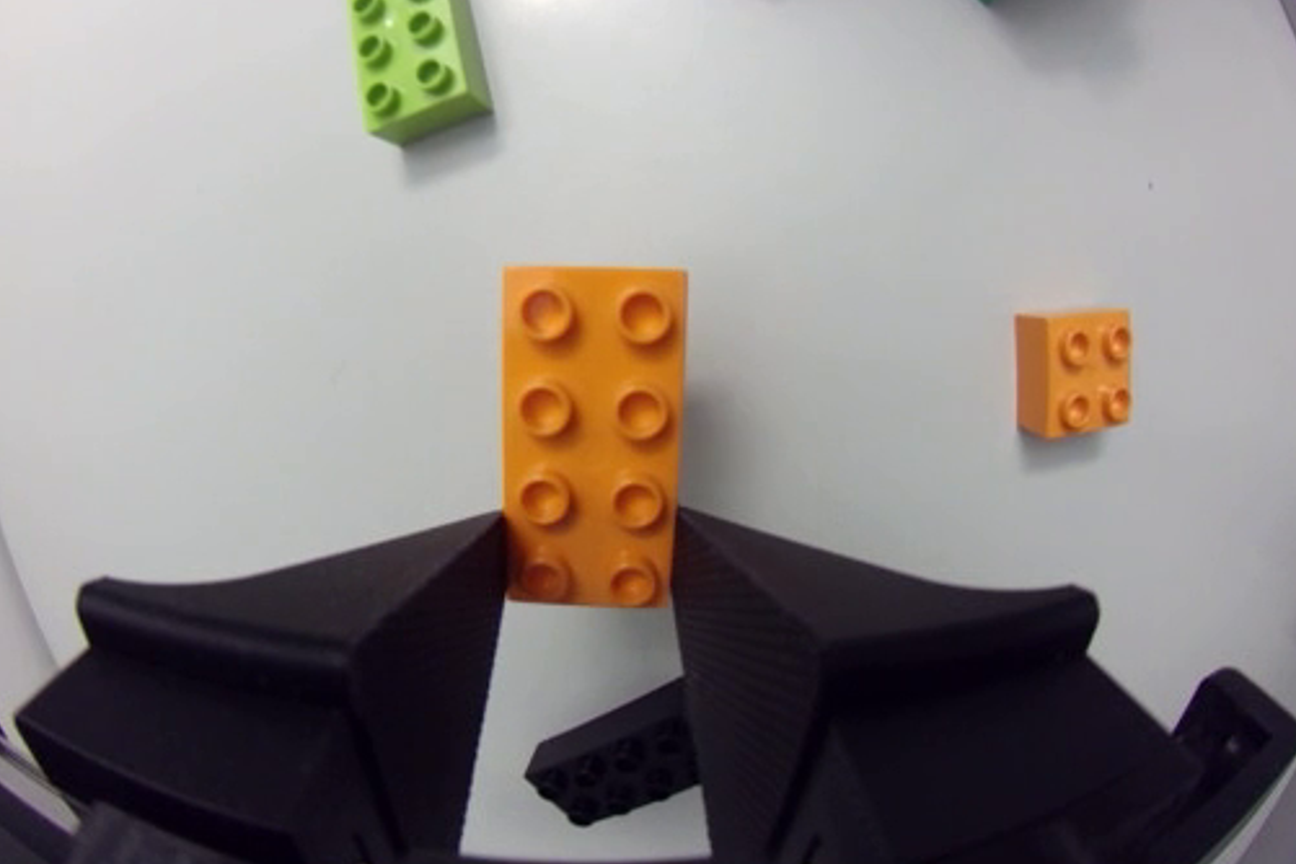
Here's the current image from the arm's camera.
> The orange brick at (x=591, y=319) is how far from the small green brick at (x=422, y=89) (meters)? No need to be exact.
roughly 0.08 metres
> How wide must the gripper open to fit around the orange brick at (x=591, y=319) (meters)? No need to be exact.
That'd be about 0.03 metres.
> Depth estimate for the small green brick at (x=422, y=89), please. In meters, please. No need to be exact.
Close to 0.13 metres.
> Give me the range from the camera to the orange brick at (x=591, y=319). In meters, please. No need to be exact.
Depth: 0.10 metres.
